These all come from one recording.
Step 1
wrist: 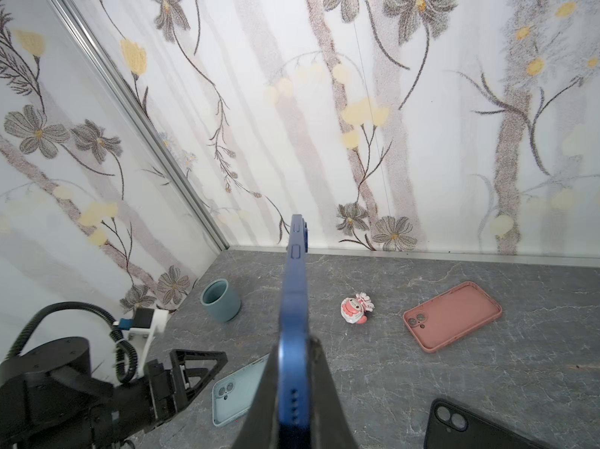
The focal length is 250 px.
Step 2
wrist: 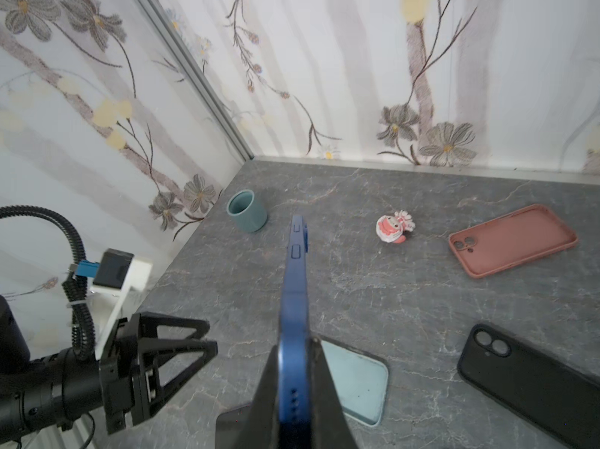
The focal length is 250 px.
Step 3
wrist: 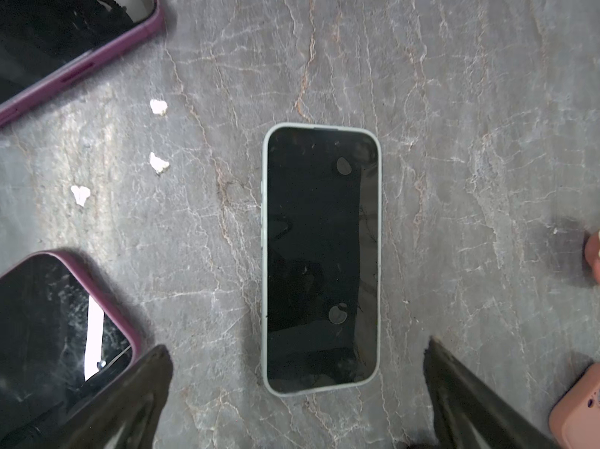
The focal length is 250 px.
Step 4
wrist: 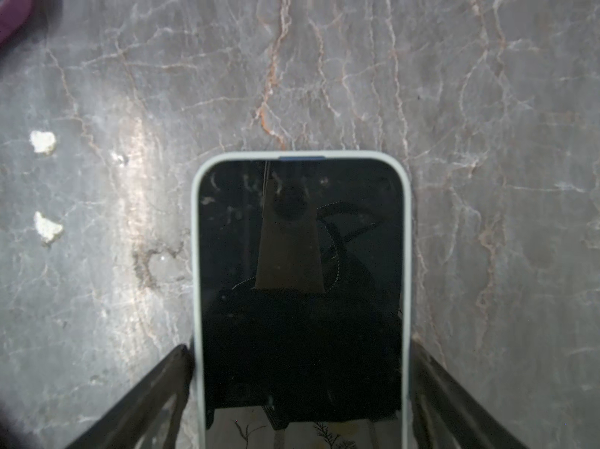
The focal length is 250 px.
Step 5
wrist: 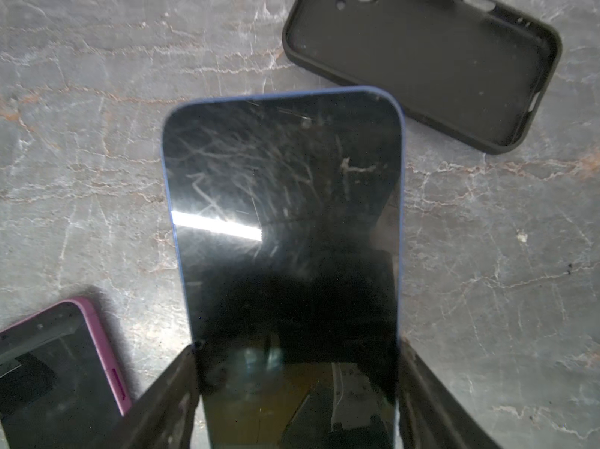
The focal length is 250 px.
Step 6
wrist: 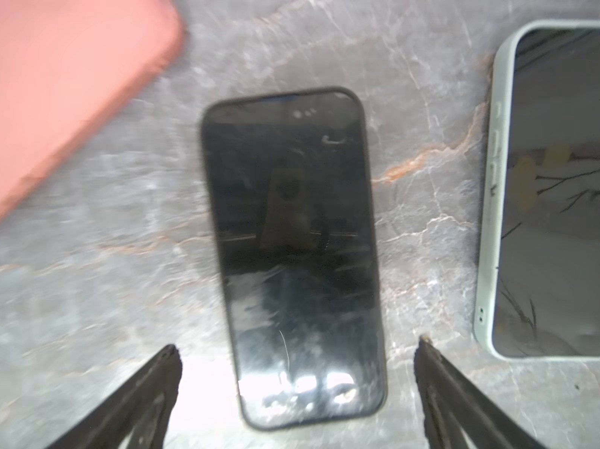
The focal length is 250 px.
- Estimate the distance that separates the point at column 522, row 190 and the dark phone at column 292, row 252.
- 111 mm
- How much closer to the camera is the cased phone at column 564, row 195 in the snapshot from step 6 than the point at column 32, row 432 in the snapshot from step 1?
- 125 mm
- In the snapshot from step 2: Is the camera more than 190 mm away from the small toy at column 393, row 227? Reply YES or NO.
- YES
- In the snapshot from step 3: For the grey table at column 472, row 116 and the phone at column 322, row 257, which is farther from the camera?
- the grey table
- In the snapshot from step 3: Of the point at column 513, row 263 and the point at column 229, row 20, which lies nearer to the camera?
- the point at column 229, row 20
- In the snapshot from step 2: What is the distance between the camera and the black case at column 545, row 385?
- 302 mm
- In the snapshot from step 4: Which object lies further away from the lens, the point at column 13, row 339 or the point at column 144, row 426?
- the point at column 13, row 339
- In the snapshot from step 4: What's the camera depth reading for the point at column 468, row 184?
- 100 mm
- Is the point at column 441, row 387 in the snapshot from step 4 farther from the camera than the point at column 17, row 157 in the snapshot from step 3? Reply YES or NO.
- NO
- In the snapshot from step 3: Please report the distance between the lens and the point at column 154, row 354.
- 83 mm
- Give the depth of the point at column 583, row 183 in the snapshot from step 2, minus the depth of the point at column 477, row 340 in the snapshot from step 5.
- 261 mm
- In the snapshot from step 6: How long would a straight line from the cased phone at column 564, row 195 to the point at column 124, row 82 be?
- 211 mm
